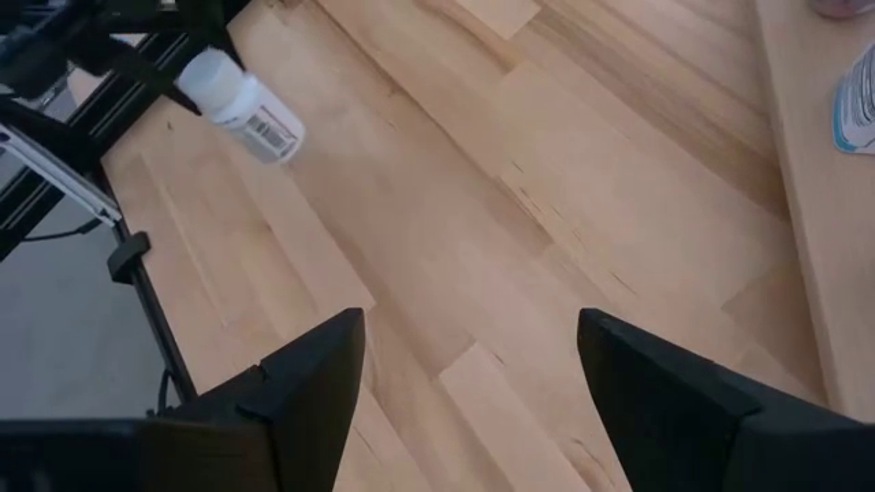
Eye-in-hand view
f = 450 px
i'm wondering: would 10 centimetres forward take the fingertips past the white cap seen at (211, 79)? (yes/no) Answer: no
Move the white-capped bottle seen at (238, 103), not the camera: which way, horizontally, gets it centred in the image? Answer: right
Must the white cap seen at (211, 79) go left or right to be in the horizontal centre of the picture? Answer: right
